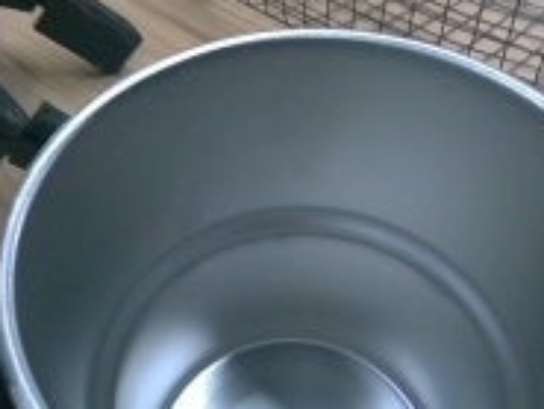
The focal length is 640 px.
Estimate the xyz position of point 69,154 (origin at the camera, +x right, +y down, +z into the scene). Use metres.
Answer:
(-0.026, -0.006, 0.081)

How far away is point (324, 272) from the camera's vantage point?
12.3 cm

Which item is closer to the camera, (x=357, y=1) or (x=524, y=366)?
(x=524, y=366)

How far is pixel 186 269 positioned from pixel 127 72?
20.4cm

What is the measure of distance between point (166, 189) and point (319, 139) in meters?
0.026

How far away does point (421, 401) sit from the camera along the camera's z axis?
4.72 inches

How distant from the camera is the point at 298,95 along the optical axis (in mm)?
100

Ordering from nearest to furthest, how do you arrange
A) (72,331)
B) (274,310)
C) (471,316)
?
(72,331) → (471,316) → (274,310)

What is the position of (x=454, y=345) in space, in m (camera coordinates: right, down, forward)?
(0.032, 0.025, 0.112)

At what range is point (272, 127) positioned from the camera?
0.102m

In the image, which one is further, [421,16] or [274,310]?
[421,16]

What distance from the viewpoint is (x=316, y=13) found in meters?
0.328

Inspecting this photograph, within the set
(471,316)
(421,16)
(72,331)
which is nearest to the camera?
(72,331)

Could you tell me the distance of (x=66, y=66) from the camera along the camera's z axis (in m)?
0.298

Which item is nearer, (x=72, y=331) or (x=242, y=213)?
(x=72, y=331)

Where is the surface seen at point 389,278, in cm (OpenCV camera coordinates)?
(2.2, 1.4, 11.9)

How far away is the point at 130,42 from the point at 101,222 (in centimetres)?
20.7

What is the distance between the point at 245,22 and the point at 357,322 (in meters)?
0.229

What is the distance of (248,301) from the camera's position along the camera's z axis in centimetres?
12.5

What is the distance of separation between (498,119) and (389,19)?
244 millimetres

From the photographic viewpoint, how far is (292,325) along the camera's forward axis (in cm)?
13.1

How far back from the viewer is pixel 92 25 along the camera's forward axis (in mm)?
273

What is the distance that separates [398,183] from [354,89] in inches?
0.73
